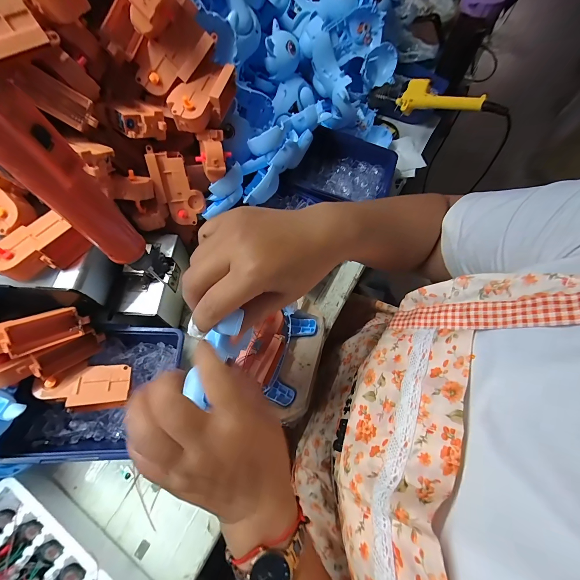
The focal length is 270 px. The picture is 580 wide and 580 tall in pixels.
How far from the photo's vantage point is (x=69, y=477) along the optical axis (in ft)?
1.08

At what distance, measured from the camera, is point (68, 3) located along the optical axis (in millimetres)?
245

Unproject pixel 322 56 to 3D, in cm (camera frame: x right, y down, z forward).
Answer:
(5.3, -38.0, 43.9)

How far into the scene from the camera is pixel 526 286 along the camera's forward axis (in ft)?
0.66

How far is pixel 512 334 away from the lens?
0.19m

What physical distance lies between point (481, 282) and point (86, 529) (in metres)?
0.47

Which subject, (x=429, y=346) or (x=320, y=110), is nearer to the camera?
(x=429, y=346)

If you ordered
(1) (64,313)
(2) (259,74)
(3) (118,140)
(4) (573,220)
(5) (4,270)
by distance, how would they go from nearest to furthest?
(4) (573,220), (5) (4,270), (1) (64,313), (3) (118,140), (2) (259,74)

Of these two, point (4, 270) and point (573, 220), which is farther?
point (4, 270)

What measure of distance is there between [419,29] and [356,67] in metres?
0.17

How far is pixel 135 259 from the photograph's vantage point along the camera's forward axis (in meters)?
0.26

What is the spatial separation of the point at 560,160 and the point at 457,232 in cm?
149.6

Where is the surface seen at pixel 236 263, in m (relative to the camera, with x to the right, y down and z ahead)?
(-0.035, -0.017, 0.175)

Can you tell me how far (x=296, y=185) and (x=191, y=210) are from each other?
6.38 inches

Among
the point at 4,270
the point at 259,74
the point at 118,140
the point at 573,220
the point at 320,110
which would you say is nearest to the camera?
the point at 573,220

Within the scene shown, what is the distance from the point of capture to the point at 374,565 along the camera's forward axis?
174 mm

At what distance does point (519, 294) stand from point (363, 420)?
0.16 m

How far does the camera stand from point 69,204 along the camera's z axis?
0.19 m

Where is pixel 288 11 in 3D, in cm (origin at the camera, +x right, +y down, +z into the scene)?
(-0.2, -50.7, 49.1)

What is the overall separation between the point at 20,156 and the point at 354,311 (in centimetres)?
48.4

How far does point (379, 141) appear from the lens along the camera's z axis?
535 mm

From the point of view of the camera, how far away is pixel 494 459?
167 millimetres

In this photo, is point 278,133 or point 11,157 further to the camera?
point 278,133
